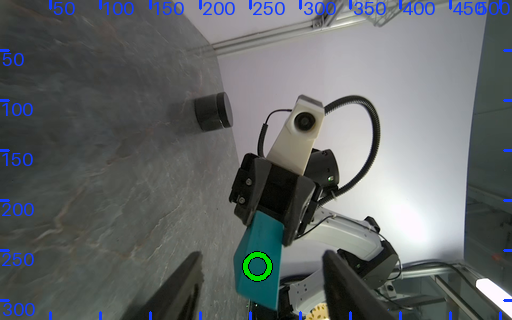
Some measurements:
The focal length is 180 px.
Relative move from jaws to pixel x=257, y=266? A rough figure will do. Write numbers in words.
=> Zero centimetres to the left, then two centimetres down, then one centimetre forward
